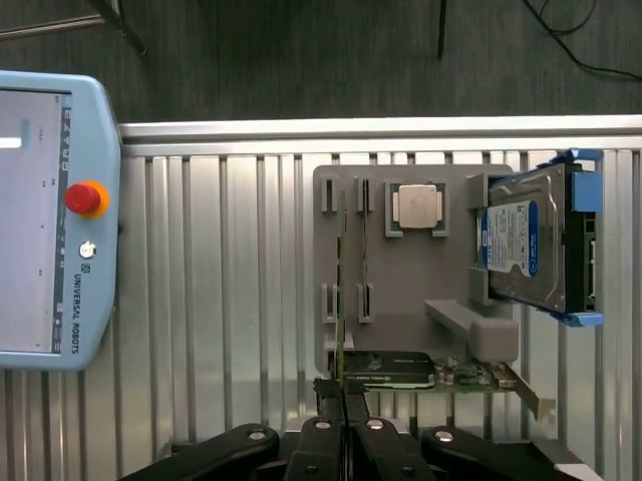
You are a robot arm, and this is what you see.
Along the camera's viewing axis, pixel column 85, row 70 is 4 feet out.
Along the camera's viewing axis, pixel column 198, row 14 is 4 feet out.
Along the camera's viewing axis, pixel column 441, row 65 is 4 feet out.
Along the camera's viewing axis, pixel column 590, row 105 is 4 feet out.
